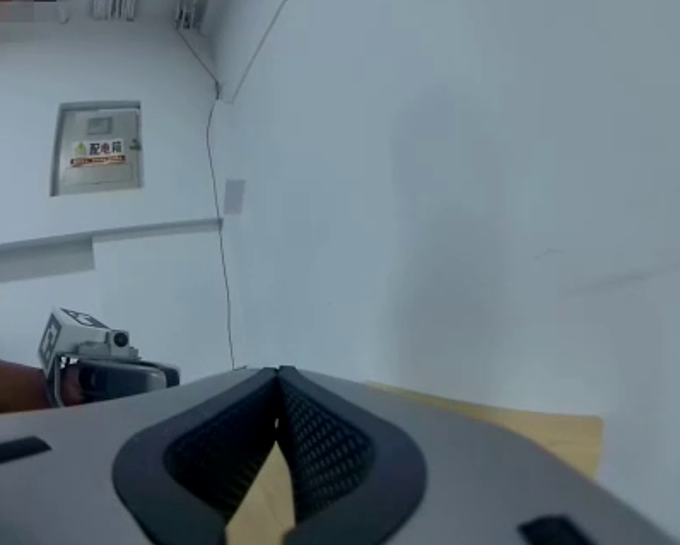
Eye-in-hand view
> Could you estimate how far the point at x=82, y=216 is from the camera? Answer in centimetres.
Roughly 79.9 cm.
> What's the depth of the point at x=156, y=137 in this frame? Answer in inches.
Roughly 41.0 in.
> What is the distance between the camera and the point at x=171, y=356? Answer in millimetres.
Roughly 1047 mm.
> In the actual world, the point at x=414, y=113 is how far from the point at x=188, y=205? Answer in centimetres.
Roughly 111.6 cm.
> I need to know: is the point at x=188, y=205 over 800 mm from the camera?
Yes.
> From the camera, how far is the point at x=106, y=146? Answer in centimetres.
Roughly 89.8 cm.
